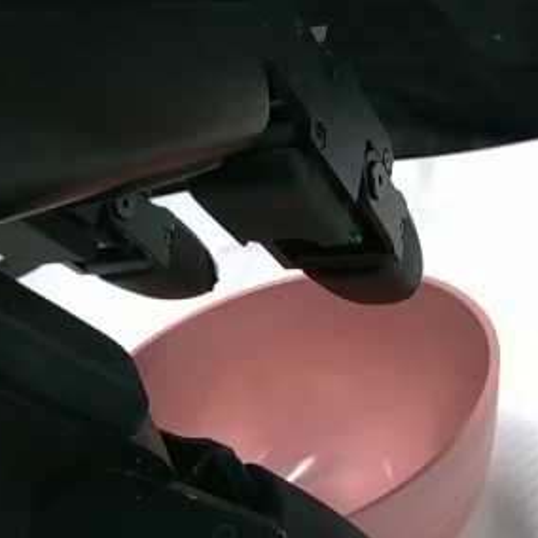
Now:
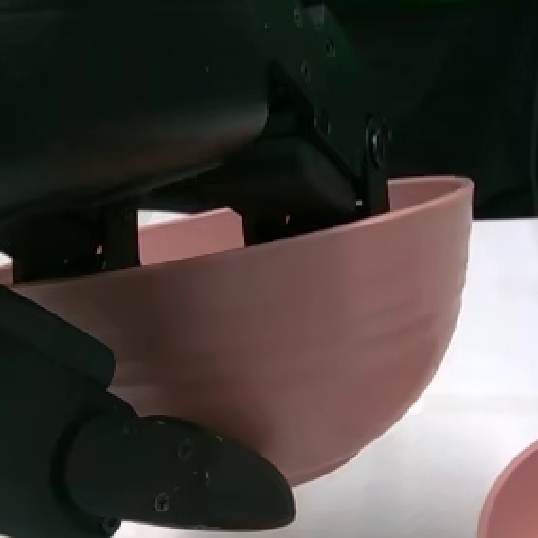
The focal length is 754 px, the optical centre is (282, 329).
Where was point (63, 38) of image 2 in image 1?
on the gripper
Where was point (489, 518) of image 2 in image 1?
out of view
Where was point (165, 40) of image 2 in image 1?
on the gripper
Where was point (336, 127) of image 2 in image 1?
on the gripper
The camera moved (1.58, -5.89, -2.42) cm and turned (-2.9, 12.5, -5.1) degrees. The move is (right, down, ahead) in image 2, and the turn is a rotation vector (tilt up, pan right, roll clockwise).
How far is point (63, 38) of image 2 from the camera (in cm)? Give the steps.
In image 1: it moves with the camera, so can't triangulate
Depth ≈ 6.7 cm
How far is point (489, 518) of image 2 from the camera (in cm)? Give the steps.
In image 1: out of view, so can't triangulate
Depth ≈ 21.0 cm
